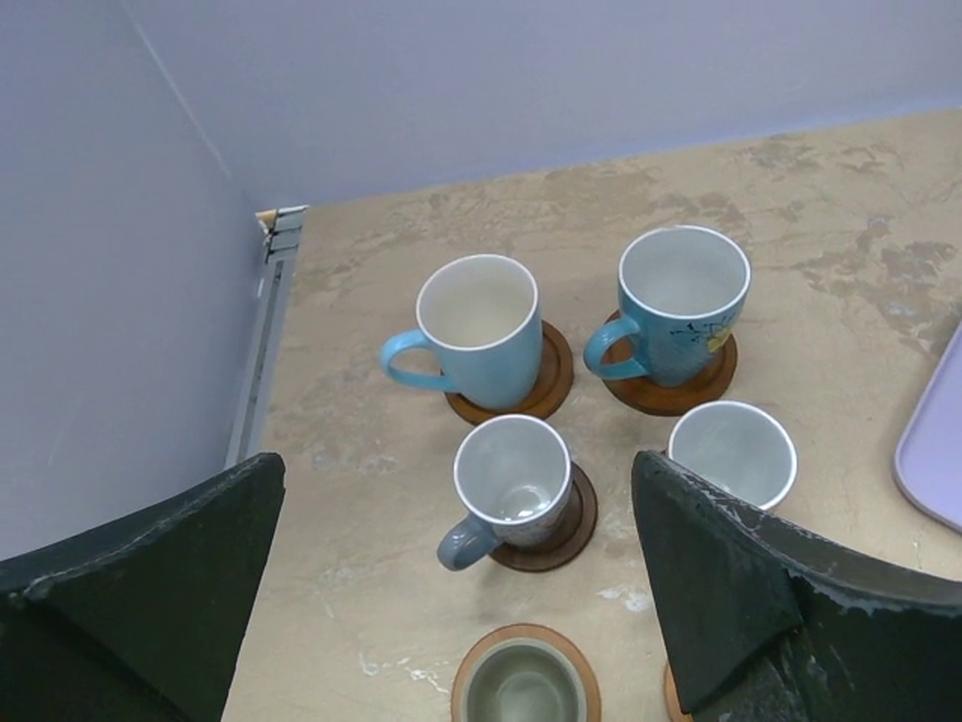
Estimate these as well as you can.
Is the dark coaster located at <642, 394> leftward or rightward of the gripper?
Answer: Relative to the end effector, the dark coaster located at <642, 394> falls on the right.
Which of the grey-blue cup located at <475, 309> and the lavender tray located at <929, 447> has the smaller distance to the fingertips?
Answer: Comparing the grey-blue cup located at <475, 309> with the lavender tray, the fingertips are nearer to the grey-blue cup.
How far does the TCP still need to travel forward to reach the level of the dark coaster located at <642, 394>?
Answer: Moving straight along its axis, the tool tip reaches the level of the dark coaster located at <642, 394> after 8 inches.
